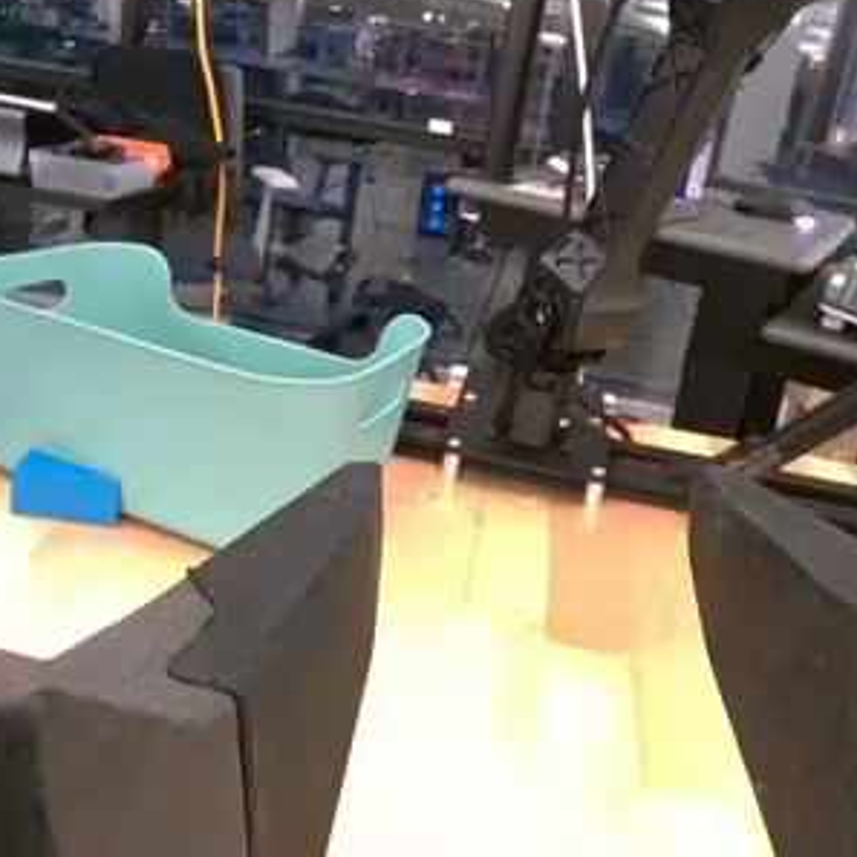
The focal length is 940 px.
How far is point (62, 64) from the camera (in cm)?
341.7
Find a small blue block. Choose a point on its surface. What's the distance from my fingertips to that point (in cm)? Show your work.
Where the fingertips would meet: pixel (539, 511), depth ≈ 11.0 cm
Small blue block: pixel (62, 491), depth ≈ 53.0 cm
Ahead = object depth - fingertip depth = 53.0 - 11.0 = 42.0 cm
Right of the fingertips ≈ -23.3 cm
Down from the fingertips ≈ 6.3 cm
Straight-line distance = √(ahead² + right² + down²) = √(42.0² + (-23.3)² + 6.3²) = 48.4 cm
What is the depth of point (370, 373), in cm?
51.9
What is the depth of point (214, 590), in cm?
7.3
